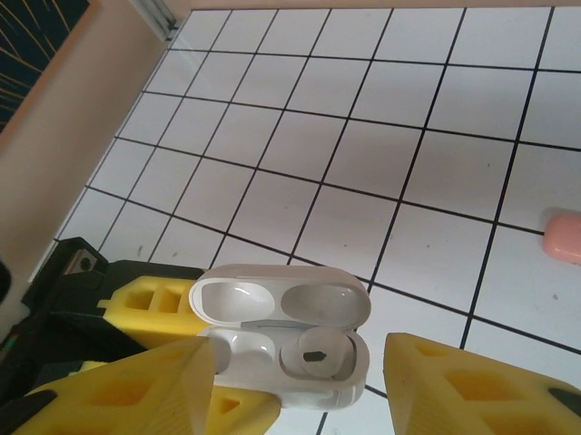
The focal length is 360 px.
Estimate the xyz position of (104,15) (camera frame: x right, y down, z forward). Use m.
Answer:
(-0.338, -0.375, 0.647)

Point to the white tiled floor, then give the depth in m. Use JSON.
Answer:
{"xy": [381, 136], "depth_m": 0.452}

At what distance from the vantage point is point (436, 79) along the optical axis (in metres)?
0.46

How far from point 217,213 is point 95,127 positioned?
0.36 m

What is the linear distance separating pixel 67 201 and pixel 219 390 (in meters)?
0.62

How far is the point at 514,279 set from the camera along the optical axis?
34.3cm

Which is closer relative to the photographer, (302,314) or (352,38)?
(302,314)

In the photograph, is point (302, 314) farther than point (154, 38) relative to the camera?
No

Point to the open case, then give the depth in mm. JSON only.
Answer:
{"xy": [290, 358], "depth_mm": 116}

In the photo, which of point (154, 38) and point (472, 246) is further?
point (154, 38)

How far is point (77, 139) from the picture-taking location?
0.65 meters

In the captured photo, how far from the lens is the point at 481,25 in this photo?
46.3cm

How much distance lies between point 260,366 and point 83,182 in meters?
0.62

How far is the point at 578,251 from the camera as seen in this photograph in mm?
319

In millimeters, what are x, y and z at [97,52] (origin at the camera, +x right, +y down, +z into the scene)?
(-352, -310, 649)

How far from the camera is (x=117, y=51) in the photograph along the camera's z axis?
0.68 meters

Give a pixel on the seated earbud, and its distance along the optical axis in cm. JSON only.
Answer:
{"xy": [315, 355], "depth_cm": 11.4}

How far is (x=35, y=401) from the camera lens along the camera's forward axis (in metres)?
0.06

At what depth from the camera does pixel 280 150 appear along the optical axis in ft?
1.63

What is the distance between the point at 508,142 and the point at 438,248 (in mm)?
145
